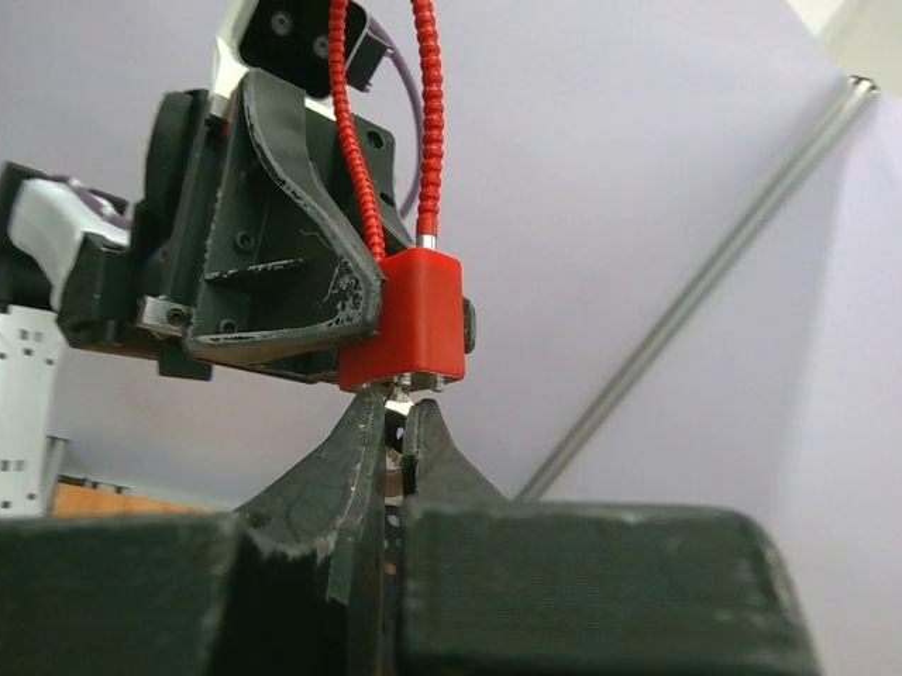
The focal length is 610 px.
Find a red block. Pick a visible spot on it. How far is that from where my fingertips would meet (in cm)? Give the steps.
Where the fingertips would meet: pixel (399, 408), depth: about 14.9 cm
Red block: pixel (415, 345), depth: about 13.5 cm
Ahead = object depth - fingertip depth = 13.5 - 14.9 = -1.4 cm
Right of the fingertips: about 0.4 cm
Down from the fingertips: about -1.5 cm
Straight-line distance = sqrt(ahead^2 + right^2 + down^2) = sqrt((-1.4)^2 + 0.4^2 + (-1.5)^2) = 2.1 cm
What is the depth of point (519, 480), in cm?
107.1
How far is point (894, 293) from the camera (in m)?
0.730
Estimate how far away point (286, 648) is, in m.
0.054
